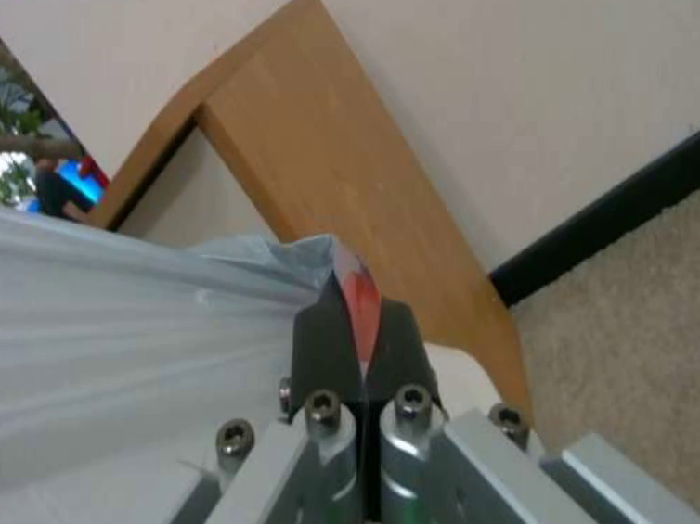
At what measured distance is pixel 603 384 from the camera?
1.774ft

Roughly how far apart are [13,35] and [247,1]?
38.0cm

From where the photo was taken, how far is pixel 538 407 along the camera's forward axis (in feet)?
1.909

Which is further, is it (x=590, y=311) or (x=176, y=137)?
(x=590, y=311)

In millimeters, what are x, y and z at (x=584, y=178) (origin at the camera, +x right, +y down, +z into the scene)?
(319, -86, 643)

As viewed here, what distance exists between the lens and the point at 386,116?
22.65 inches

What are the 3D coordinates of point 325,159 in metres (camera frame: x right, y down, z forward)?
(-0.021, -0.064, 0.373)

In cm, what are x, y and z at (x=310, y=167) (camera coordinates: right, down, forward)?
(-3.1, -5.4, 34.5)

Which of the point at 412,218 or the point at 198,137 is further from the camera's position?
the point at 412,218

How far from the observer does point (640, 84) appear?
587mm

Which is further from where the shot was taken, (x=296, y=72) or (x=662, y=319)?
(x=662, y=319)

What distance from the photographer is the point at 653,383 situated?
1.648 ft

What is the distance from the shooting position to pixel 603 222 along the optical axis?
2.189 ft

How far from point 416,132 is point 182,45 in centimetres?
34.2

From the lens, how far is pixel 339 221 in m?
0.352

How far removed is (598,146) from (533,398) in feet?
0.871

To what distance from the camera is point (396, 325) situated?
4.92 inches

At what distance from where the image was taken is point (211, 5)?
59.3 centimetres

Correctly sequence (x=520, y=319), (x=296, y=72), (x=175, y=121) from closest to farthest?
1. (x=175, y=121)
2. (x=296, y=72)
3. (x=520, y=319)

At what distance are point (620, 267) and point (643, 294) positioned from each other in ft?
0.192

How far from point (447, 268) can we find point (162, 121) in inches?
14.17

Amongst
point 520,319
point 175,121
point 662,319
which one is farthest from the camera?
point 520,319

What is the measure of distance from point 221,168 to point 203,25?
396 millimetres
